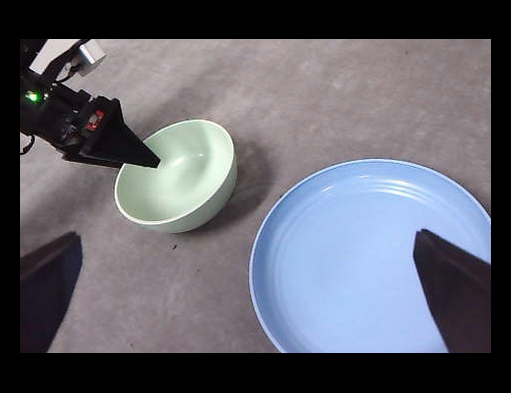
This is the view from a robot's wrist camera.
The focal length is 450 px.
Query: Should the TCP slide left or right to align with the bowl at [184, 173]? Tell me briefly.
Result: The bowl at [184, 173]? left.
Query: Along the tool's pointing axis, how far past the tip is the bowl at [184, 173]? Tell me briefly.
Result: About 14.6 in.
